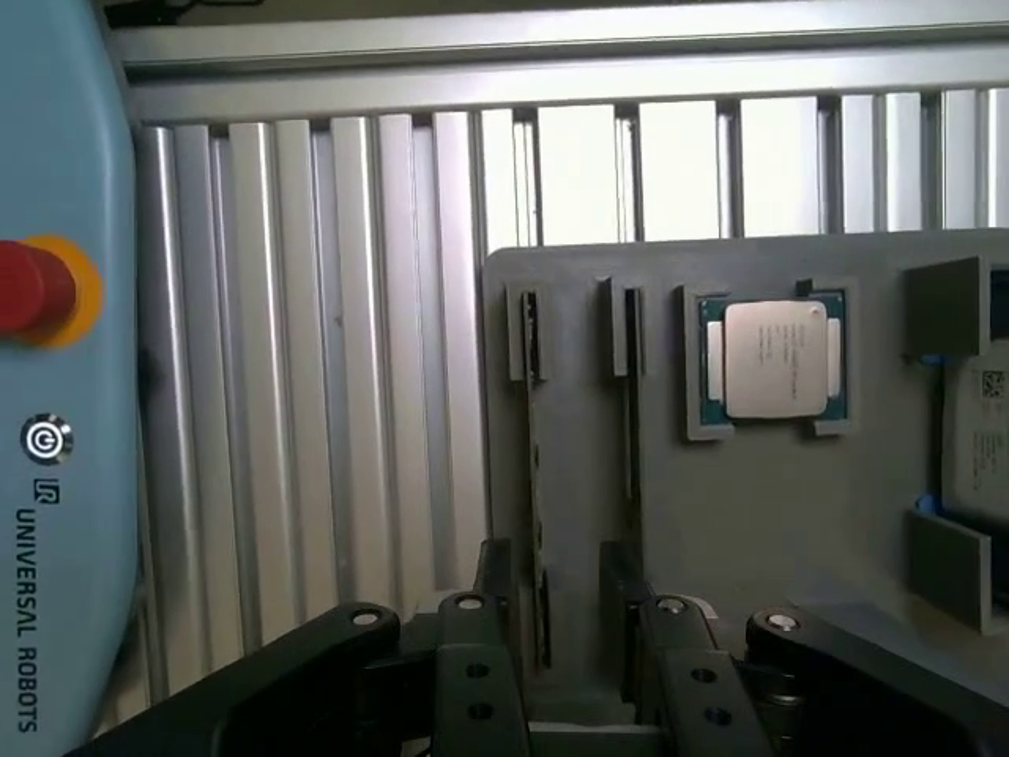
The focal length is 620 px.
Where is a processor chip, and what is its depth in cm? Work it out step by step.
Pixel: (776, 363)
Opposite edges: (775, 301), (778, 416)
Size in pixels = √((778 − 775)² + (416 − 301)²) = 115 px
True size ≈ 4.2 cm
Distance from the camera = focal length × true size ÷ size in pixels = 620 × 4.2 ÷ 115 = 22.6 cm
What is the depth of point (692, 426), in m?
0.229
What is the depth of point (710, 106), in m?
0.241
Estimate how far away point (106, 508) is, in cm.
20.9
